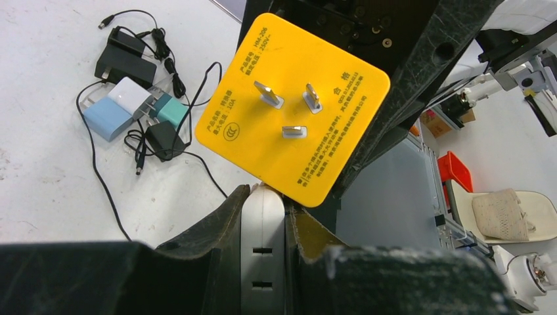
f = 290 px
From the lens, the surface at (447, 118) is about 136.4 centimeters away.
The camera depth at the surface at (102, 140) is 37.2 centimeters.
Along the camera's viewing axis, the surface at (403, 41) is 15.1 centimeters out.
In this image, the depth of the surface at (270, 115) is roughly 11.1 centimeters.
Of the surface at (50, 49) and the surface at (299, 237), the more remote from the camera is the surface at (50, 49).
In the real scene, the surface at (198, 197) and the surface at (299, 237) are separated by 35.7 centimeters, point to point.
The surface at (198, 197) appears at a camera distance of 41.5 centimeters.
Taking depth into account, the surface at (102, 140) and the surface at (50, 49) are 14.8 centimeters apart.
